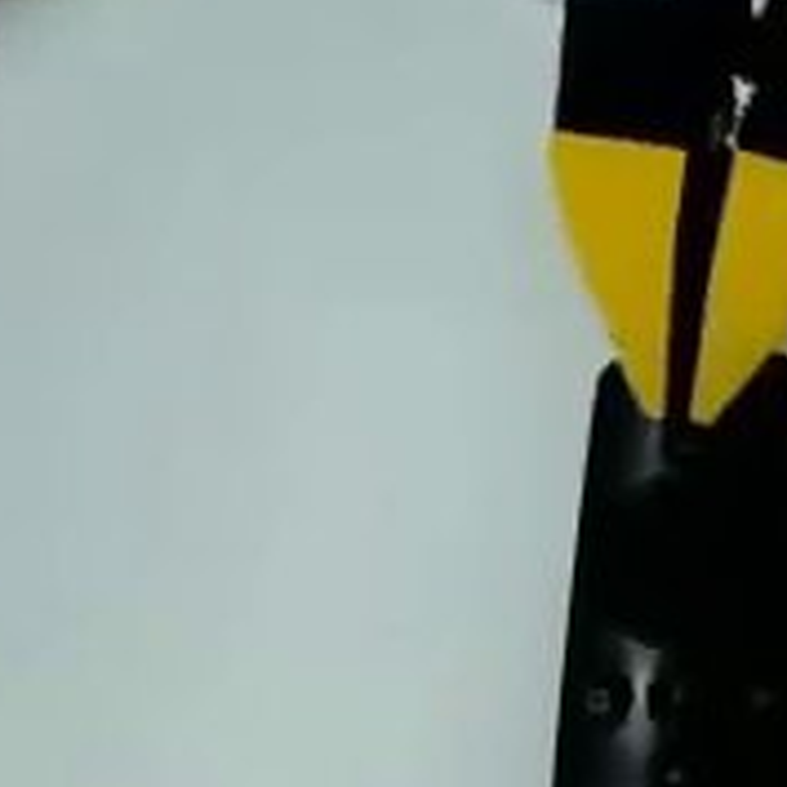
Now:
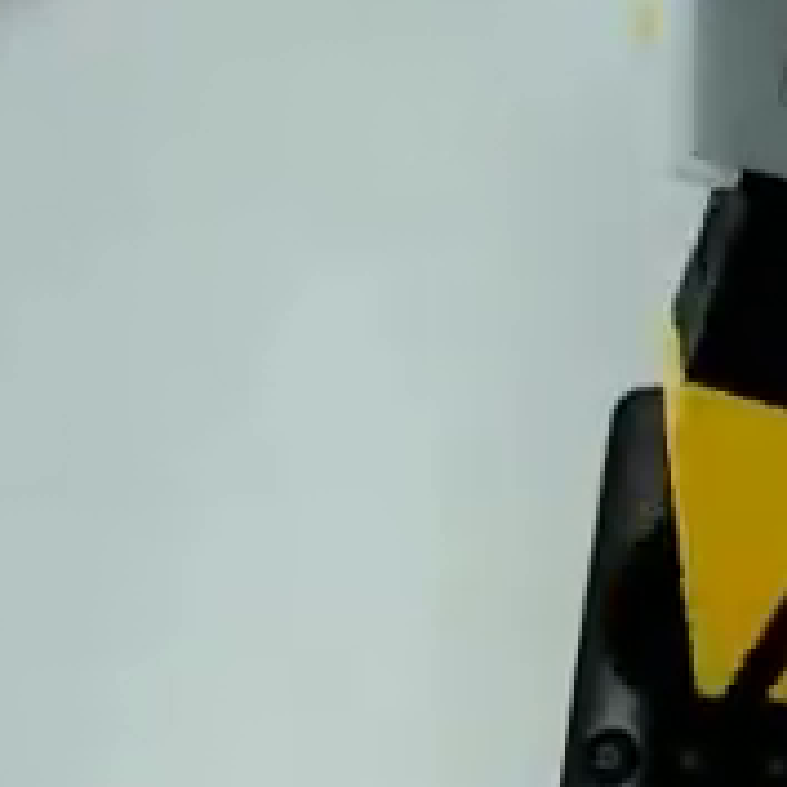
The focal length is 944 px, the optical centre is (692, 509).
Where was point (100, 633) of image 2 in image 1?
[153, 641]
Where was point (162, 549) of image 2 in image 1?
[215, 552]
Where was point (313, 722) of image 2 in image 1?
[389, 723]
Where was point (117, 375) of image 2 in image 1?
[155, 379]
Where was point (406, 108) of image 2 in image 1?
[437, 109]
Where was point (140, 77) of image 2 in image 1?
[155, 82]
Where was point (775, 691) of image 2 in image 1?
moved
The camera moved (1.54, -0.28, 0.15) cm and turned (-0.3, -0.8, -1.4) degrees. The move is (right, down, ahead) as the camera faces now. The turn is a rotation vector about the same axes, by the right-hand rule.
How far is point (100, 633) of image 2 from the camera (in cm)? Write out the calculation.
Same point in image 1: (153, 641)
Lens distortion: too large to triangulate
Depth: about 16.1 cm
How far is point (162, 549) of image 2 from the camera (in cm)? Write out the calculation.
Same point in image 1: (215, 552)
Lens distortion: too large to triangulate
Depth: about 17.1 cm
